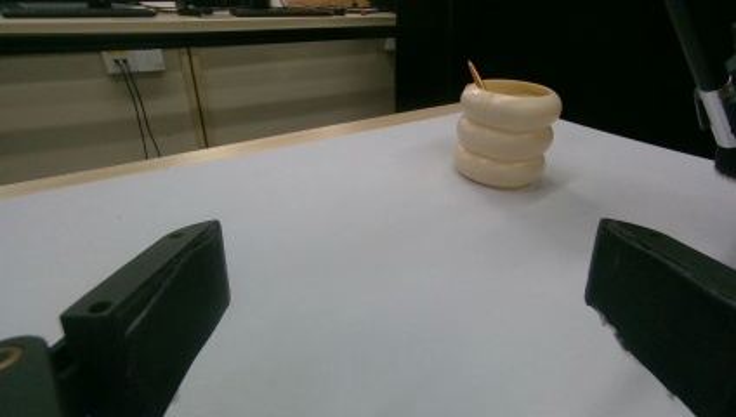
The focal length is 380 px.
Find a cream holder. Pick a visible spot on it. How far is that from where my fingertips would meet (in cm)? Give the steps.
Where the fingertips would meet: pixel (400, 233), depth ≈ 11.4 cm
Cream holder: pixel (512, 110), depth ≈ 36.5 cm
Ahead = object depth − fingertip depth = 36.5 − 11.4 = 25.1 cm
Right of the fingertips ≈ 13.1 cm
Down from the fingertips ≈ -10.3 cm
Total distance = √(ahead² + right² + down²) = √(25.1² + 13.1² + (-10.3)²) = 30.1 cm
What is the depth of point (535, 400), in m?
0.197
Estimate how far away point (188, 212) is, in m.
0.350
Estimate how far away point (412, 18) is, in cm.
140.0
